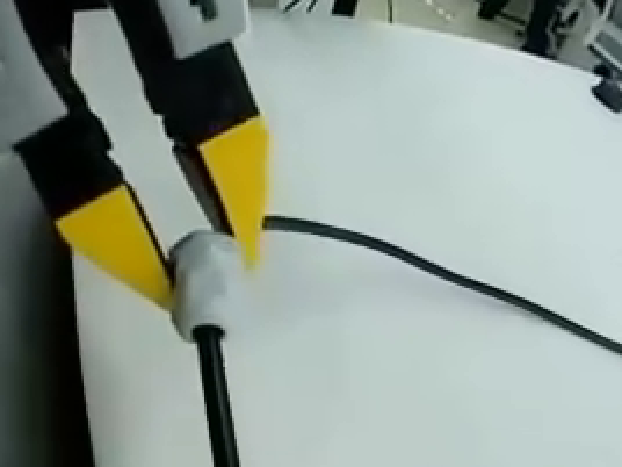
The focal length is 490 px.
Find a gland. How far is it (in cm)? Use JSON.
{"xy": [203, 282], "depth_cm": 13.0}
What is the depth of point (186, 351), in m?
0.235
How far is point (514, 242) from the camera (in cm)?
32.9
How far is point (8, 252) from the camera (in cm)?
22.6
